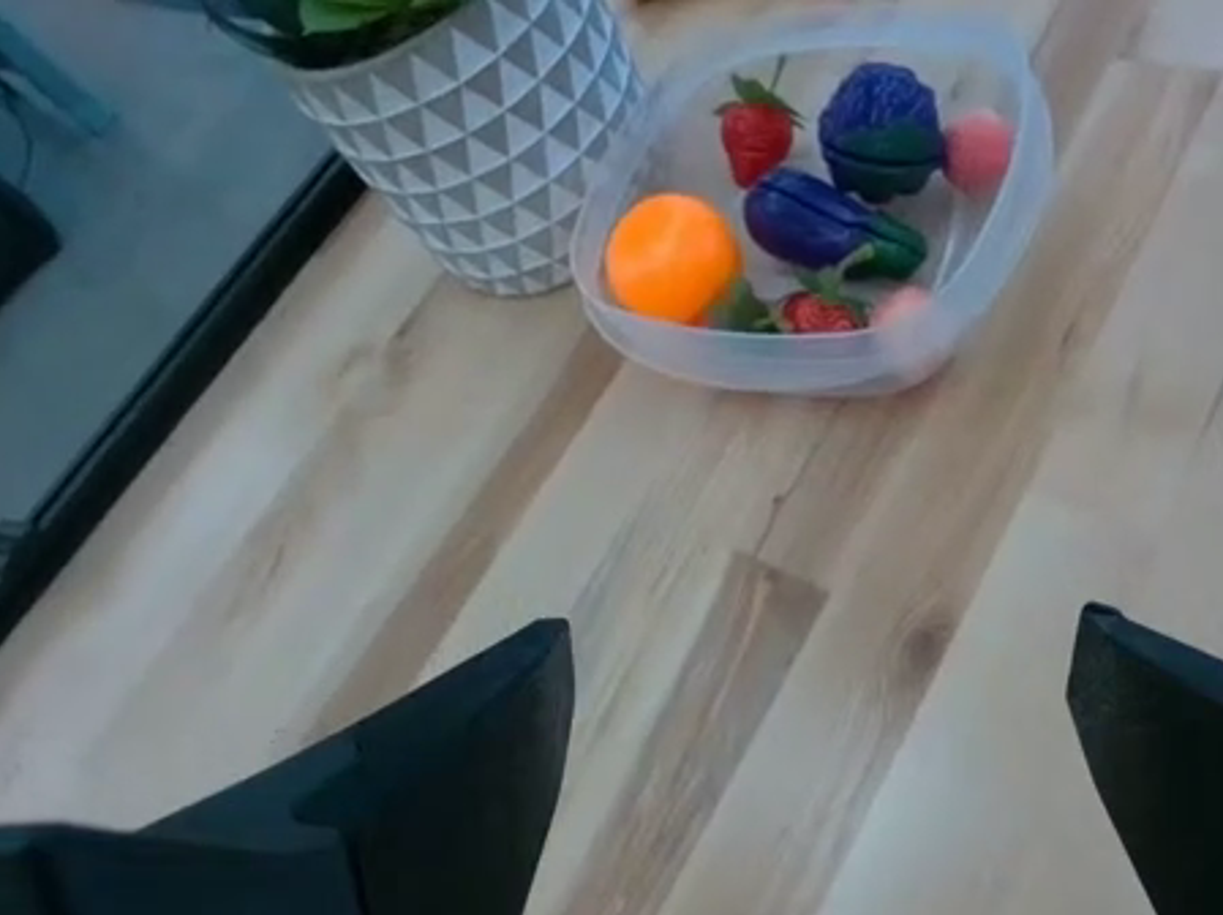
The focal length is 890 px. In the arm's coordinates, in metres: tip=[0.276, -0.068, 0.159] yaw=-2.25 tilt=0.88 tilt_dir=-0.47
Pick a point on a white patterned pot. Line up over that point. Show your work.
White patterned pot: pixel (472, 118)
Where the gripper would land: (920, 846)
Error right in the image ≈ -0.134 m
Error up in the image ≈ 0.250 m
Image right, in the arm's axes = (cos(yaw), sin(yaw)) = (cos(-2.25), sin(-2.25)) = (-0.628, -0.778)
Image up, in the arm's axes = (-sin(yaw), cos(yaw)) = (0.778, -0.628)
Move = error right × image right + error up × image up = -0.134 × (-0.628, -0.778) + 0.250 × (0.778, -0.628) = (0.279, -0.053) m
Target = tip + move = (0.276, -0.068) + (0.279, -0.053) = (0.555, -0.121) m
Length of the move = √(0.279² + (-0.053)²) = 0.284 m
Lined up before moving (within 0.02 m)? 0.284 ≥ 0.02, so no
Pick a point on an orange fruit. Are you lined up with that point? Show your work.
Orange fruit: pixel (674, 257)
Where the gripper would land: (920, 846)
Error right in the image ≈ -0.066 m
Error up in the image ≈ 0.203 m
Image right, in the arm's axes = (cos(yaw), sin(yaw)) = (cos(-2.25), sin(-2.25)) = (-0.628, -0.778)
Image up, in the arm's axes = (-sin(yaw), cos(yaw)) = (0.778, -0.628)
Move = error right × image right + error up × image up = -0.066 × (-0.628, -0.778) + 0.203 × (0.778, -0.628) = (0.199, -0.076) m
Target = tip + move = (0.276, -0.068) + (0.199, -0.076) = (0.475, -0.144) m
Length of the move = √(0.199² + (-0.076)²) = 0.213 m
Lined up (within 0.02 m)? 0.213 ≥ 0.02, so no
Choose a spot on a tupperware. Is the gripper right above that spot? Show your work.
Tupperware: pixel (962, 50)
Where the gripper would land: (920, 846)
Error right in the image ≈ 0.049 m
Error up in the image ≈ 0.276 m
Image right, in the arm's axes = (cos(yaw), sin(yaw)) = (cos(-2.25), sin(-2.25)) = (-0.628, -0.778)
Image up, in the arm's axes = (-sin(yaw), cos(yaw)) = (0.778, -0.628)
Move = error right × image right + error up × image up = 0.049 × (-0.628, -0.778) + 0.276 × (0.778, -0.628) = (0.184, -0.211) m
Target = tip + move = (0.276, -0.068) + (0.184, -0.211) = (0.460, -0.279) m
Length of the move = √(0.184² + (-0.211)²) = 0.280 m
Lined up (within 0.02 m)? 0.280 ≥ 0.02, so no
